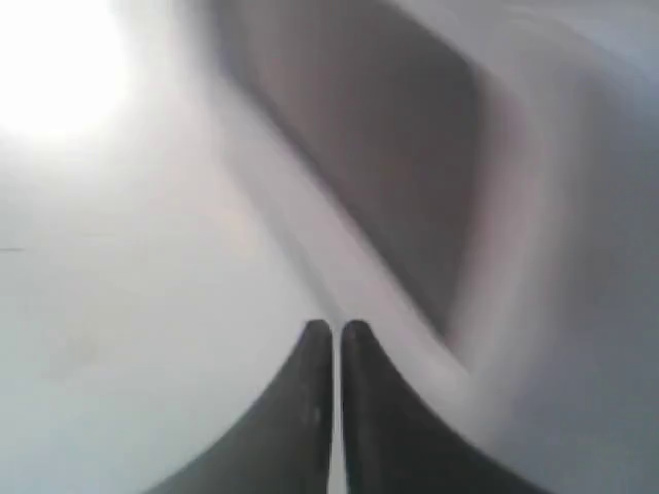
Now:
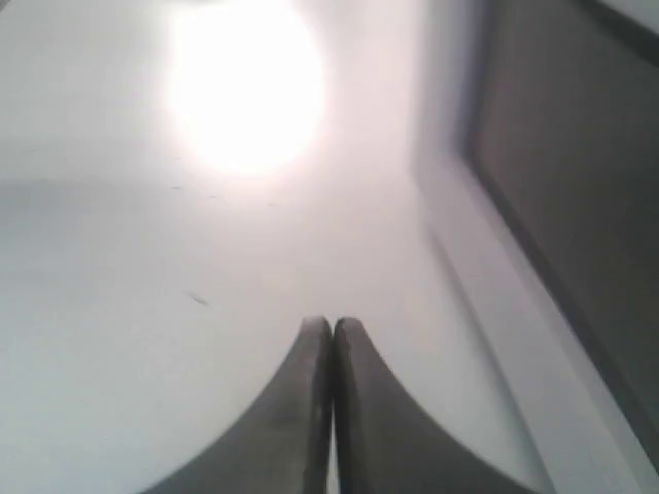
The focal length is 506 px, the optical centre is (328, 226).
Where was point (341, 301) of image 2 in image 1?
[224, 264]
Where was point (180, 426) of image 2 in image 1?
[79, 382]
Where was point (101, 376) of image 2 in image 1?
out of view
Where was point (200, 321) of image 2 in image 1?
[90, 289]
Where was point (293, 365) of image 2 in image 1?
on the gripper
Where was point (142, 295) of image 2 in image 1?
[29, 269]
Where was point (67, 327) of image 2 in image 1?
out of view
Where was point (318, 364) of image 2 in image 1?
on the gripper
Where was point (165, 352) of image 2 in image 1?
[58, 319]
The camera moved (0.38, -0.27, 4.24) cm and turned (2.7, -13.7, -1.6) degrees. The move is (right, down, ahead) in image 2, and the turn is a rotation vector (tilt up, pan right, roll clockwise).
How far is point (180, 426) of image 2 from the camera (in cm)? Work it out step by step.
Match in image 1: (79, 382)
Lens distortion: small
Corrected for the turn = (79, 382) rotated by (-2.7, 13.7, 1.6) degrees = (209, 389)
Disparity in y = 389 - 426 = -37 px
Pixels from centre = 389 - 226 = 163 px
Depth = (focal length · move down - pixels from centre · move ahead) / disparity = (506 · (-0.27) - 163 · 4.24) / (-37) = (-136.62 - 691.12) / (-37) = -827.74 / (-37) = 22.4 cm
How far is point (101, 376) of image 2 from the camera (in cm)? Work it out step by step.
Match in image 1: out of view, so can't triangulate
Depth ≈ 23.9 cm
